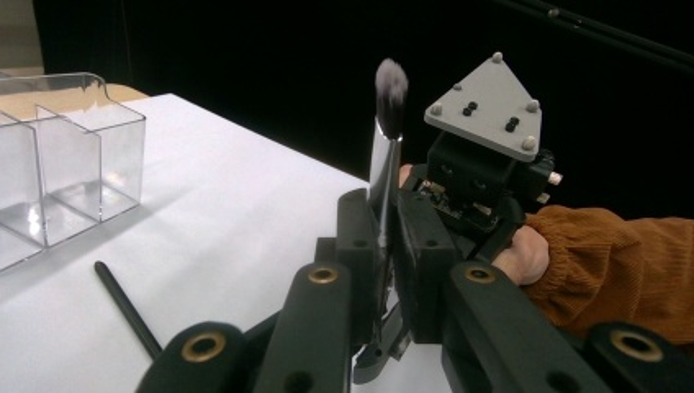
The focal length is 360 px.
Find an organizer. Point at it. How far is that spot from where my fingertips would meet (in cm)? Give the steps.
Where the fingertips would meet: pixel (377, 220), depth ≈ 11.4 cm
Organizer: pixel (71, 133), depth ≈ 22.8 cm
Ahead = object depth - fingertip depth = 22.8 - 11.4 = 11.4 cm
Right of the fingertips ≈ -18.9 cm
Down from the fingertips ≈ -4.9 cm
Straight-line distance = √(ahead² + right² + down²) = √(11.4² + (-18.9)² + (-4.9)²) = 22.6 cm
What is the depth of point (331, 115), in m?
0.91
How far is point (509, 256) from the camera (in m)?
0.20
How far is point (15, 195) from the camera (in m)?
0.21
